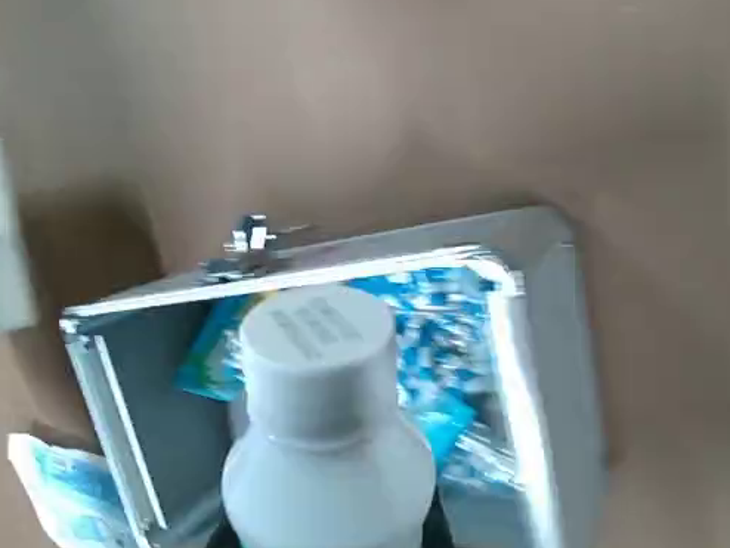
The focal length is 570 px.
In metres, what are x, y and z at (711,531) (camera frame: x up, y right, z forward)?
(-0.136, 0.184, 0.290)

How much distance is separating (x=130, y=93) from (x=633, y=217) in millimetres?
338

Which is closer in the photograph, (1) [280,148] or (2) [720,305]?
(2) [720,305]

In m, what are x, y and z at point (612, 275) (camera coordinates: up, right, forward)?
(-0.001, 0.125, 0.285)

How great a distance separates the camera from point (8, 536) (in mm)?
688

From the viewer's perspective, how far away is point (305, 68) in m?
0.340

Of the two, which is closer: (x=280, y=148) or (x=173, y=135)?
(x=280, y=148)

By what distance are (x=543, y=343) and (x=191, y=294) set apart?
0.150 metres

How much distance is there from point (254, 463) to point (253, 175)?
0.289 meters

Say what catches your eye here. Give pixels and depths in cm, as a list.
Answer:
- white disinfectant bottle [328,454]: 10.3 cm

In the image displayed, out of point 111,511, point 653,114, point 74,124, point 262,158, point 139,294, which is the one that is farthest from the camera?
point 111,511

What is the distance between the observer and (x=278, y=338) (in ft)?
0.336

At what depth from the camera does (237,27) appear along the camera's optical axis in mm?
355

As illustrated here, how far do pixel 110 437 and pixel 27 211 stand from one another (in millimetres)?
272

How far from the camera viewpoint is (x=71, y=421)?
55.2 cm

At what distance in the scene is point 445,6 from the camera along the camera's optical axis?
0.294m

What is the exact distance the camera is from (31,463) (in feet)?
1.923

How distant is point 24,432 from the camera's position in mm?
601
